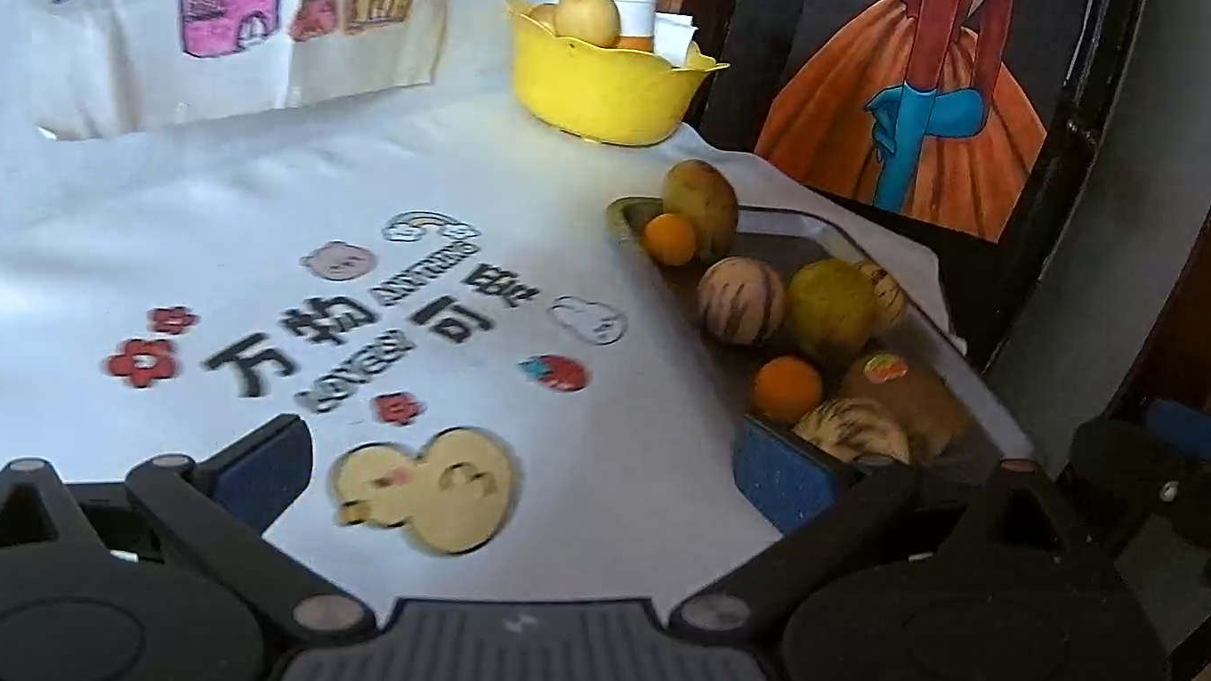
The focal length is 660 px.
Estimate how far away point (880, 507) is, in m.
0.075
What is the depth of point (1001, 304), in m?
1.124
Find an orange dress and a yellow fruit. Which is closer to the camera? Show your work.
Orange dress: pixel (918, 39), depth ≈ 85.6 cm
Yellow fruit: pixel (587, 15), depth ≈ 50.6 cm
Comparison: 50.6 < 85.6
Closer: yellow fruit
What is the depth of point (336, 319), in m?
0.292
